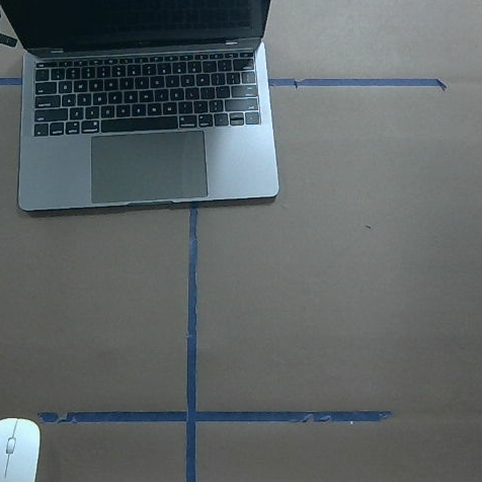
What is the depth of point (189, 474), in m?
0.737
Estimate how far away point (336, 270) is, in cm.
81.5
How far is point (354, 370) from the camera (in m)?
0.775
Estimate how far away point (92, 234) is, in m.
0.824
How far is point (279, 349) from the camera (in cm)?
78.3
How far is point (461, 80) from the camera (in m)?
0.899
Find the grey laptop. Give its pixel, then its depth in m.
(141, 75), 0.893 m
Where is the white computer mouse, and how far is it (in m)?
(6, 478), 0.710 m
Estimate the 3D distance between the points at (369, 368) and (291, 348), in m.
0.087
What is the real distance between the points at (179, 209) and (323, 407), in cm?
27.1
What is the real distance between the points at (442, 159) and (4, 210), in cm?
52.9
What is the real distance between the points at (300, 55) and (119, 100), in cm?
23.9
